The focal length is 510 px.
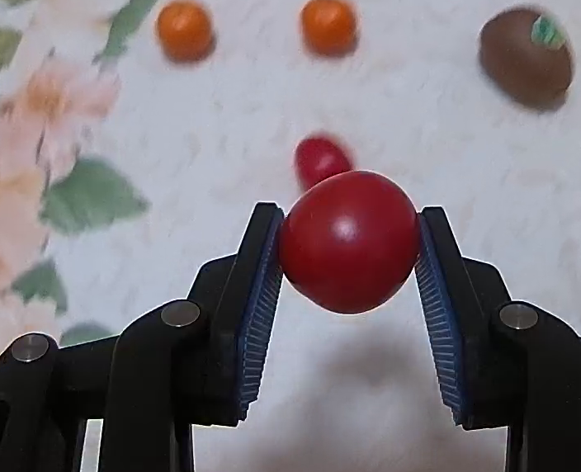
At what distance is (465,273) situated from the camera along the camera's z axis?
9.4 centimetres

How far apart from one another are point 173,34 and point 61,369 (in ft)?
0.84

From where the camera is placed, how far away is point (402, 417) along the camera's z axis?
226 millimetres

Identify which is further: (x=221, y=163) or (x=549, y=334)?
(x=221, y=163)

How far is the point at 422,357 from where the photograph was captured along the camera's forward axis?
9.31 inches

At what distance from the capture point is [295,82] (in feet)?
0.97

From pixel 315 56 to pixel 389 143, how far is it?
0.08 m

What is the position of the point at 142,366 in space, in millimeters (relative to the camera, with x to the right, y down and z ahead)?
(-23, 21, 75)

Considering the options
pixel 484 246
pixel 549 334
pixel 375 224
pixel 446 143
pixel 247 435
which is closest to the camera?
pixel 549 334

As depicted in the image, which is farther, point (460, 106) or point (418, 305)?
point (460, 106)

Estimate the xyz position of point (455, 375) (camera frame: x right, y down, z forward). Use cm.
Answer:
(2.6, 2.5, 8.1)

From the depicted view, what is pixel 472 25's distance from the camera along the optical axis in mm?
304

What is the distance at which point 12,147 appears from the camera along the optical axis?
29.3 centimetres

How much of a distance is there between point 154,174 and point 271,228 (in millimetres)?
187

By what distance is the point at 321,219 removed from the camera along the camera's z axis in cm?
10.8

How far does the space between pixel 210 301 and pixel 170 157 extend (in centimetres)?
20.8

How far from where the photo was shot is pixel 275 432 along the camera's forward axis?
0.753 feet

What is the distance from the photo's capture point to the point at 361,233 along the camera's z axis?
10.6 centimetres

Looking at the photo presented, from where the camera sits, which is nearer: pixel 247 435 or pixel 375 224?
pixel 375 224

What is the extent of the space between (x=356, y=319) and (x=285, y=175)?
0.09m

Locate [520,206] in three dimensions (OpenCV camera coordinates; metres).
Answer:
(0.124, -0.011, 0.258)

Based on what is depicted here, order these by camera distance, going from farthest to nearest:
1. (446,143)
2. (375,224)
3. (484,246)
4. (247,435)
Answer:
(446,143), (484,246), (247,435), (375,224)

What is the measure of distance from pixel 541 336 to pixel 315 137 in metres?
0.20
